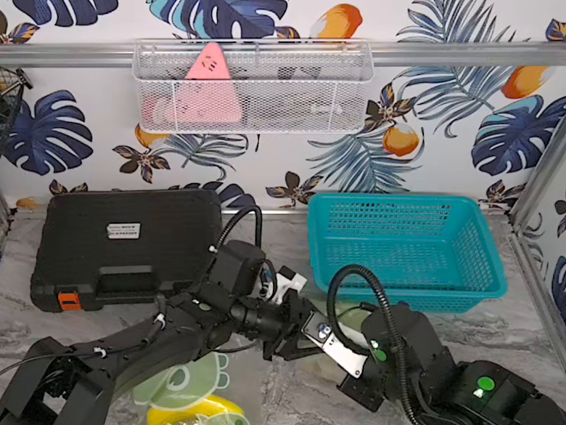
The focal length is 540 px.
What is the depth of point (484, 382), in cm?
53.3
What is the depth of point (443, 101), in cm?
105.0
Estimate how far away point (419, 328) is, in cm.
55.1
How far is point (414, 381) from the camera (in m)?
0.551
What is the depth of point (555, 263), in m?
1.138
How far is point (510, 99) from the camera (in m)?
1.051
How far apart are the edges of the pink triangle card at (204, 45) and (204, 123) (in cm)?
12.8
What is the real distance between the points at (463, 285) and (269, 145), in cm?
49.0
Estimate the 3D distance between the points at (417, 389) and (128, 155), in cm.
83.5
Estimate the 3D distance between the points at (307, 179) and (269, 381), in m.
0.486
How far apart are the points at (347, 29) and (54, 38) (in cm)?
50.8
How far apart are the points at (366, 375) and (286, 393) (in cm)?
32.9
